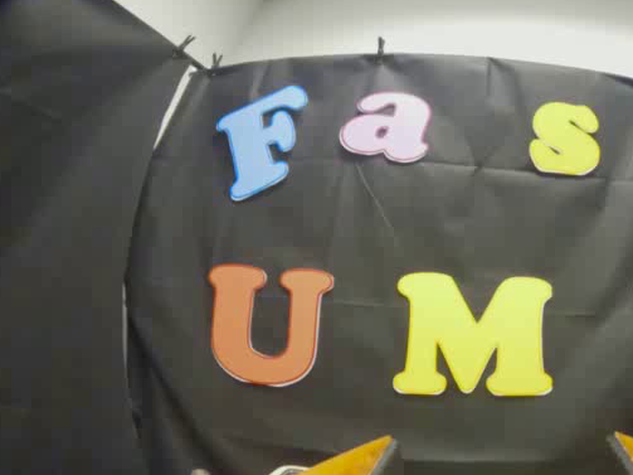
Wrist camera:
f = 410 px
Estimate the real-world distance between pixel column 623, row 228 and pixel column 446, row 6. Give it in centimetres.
About 104.2 centimetres
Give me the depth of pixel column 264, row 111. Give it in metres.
About 1.138 metres
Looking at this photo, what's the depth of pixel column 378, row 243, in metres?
About 0.910 metres
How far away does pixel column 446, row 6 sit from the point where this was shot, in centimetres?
About 114.6 centimetres
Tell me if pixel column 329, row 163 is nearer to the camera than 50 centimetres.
Nope
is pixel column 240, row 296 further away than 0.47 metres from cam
Yep
